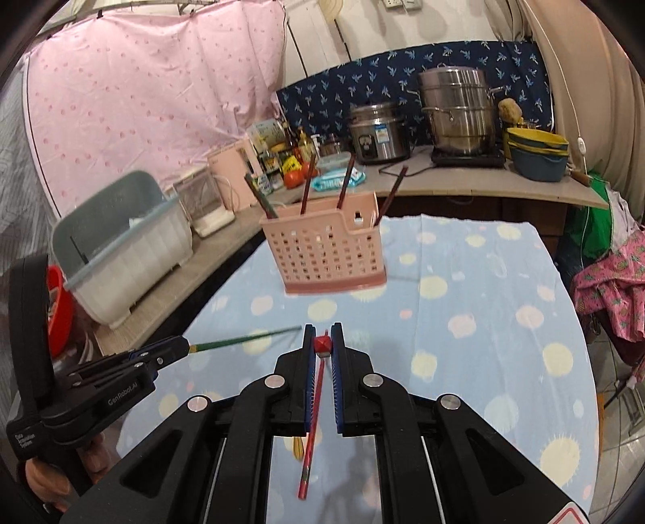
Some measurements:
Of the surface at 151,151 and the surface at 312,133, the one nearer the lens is the surface at 151,151.
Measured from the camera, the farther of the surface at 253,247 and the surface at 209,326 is the surface at 253,247.
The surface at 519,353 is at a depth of 9.2 inches.
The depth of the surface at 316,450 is 8.9 inches.
